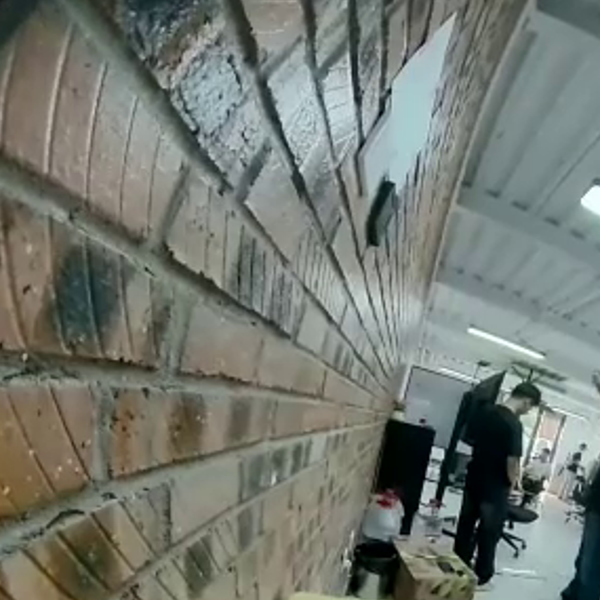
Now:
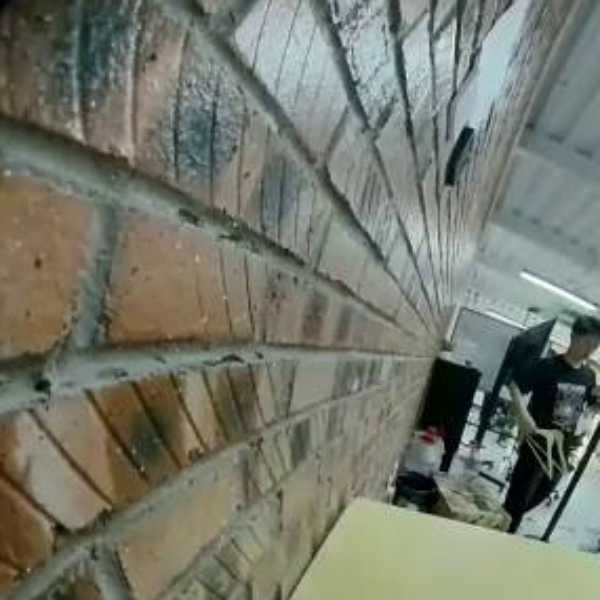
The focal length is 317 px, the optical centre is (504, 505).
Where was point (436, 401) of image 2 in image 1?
[391, 463]
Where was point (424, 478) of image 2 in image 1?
[384, 545]
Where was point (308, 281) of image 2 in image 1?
[168, 386]
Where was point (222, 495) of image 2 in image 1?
out of view
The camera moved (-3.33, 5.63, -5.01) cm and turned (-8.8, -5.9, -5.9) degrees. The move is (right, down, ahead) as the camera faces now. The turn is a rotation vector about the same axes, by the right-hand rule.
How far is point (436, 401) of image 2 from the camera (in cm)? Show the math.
Match in image 1: (391, 463)
Lens distortion: small
Without the rotation = (391, 463) rotated by (8.8, 5.9, 5.9) degrees = (431, 404)
Shift in x = 431 - 436 = -5 px, too small to triangulate
Depth by eye: about 251.5 cm
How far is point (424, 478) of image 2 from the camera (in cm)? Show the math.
Match in image 1: (384, 545)
Lens distortion: small
Without the rotation = (384, 545) rotated by (8.8, 5.9, 5.9) degrees = (420, 485)
Shift in y = 485 - 478 = 7 px, too small to triangulate
Depth by eye: about 208.5 cm
